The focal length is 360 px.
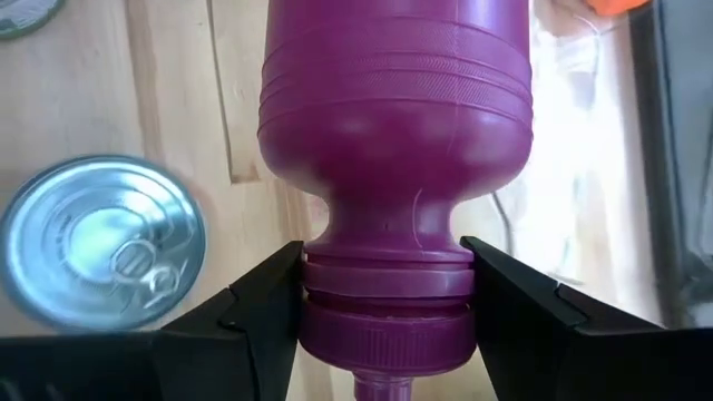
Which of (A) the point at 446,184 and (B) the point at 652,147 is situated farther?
(B) the point at 652,147

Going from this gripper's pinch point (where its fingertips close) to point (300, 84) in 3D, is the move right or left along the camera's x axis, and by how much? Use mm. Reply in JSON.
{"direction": "left", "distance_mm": 22}

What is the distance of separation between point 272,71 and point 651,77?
1.274 feet

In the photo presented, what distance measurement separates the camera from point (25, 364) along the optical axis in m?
0.036

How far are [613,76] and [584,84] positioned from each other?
3.6 cm

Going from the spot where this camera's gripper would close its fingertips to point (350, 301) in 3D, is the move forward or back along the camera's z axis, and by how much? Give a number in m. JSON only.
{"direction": "back", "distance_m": 0.029}

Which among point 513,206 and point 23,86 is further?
point 513,206

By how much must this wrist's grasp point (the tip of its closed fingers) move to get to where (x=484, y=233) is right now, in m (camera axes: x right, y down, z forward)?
(0.088, 0.006, 0.164)

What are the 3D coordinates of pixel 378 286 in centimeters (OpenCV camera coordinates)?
(0.5, 1.8, 7.7)

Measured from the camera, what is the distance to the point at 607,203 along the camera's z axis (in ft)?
1.039

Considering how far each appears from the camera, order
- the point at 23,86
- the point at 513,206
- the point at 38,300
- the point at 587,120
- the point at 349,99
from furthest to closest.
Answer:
the point at 587,120, the point at 513,206, the point at 23,86, the point at 38,300, the point at 349,99

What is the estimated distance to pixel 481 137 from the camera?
7.5cm

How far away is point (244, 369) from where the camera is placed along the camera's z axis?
62 millimetres

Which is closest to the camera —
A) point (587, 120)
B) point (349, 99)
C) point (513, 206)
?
point (349, 99)

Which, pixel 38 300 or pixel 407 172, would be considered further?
pixel 38 300

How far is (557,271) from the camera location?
297 millimetres

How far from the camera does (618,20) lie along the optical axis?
32.0 centimetres

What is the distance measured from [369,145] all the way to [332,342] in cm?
4.4

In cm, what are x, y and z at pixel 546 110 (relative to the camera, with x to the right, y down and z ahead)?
(15.8, -7.4, 29.5)

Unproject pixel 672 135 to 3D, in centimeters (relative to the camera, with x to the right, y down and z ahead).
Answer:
(29.2, -6.0, 32.8)

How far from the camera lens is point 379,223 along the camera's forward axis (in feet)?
0.268

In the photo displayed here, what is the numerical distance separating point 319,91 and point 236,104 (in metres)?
0.161

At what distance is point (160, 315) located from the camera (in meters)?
0.178

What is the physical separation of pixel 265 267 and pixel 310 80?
0.143 ft

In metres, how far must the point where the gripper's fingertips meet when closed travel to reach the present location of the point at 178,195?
0.125

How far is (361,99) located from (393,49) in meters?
0.012

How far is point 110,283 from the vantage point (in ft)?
0.557
